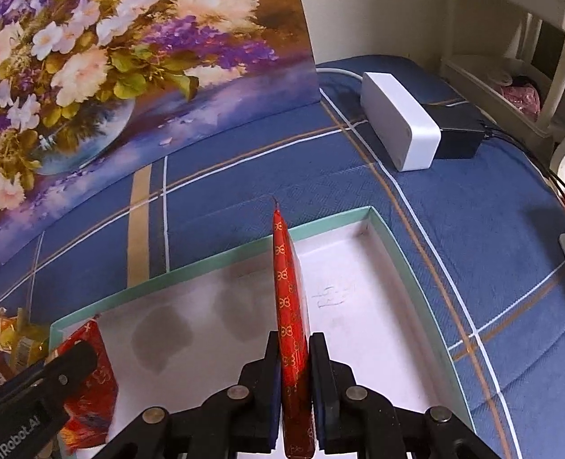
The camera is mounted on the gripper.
1. What's the length of the vector from the surface at 368,402 to the surface at 216,176 (inches)?
9.4
2. Find the distance between the surface at 288,52 and the surface at 467,411. Answer in inches.
13.3
3. In the actual world, the surface at 429,93 is how far from the surface at 234,216 (inches)?
11.6
4. Estimate the distance between the camera and the surface at 467,411. Answer in inches.
3.8
5. What's the camera's distance to the surface at 288,52 (inches)?
9.9
6. in the picture how much farther away the surface at 234,216 is than the surface at 368,402
Answer in inches.
6.5
7. Which is more close to camera, the surface at 196,343 or the surface at 429,93?
surface at 196,343
8. How far back from the lens is the surface at 216,176 (inches)?
10.3
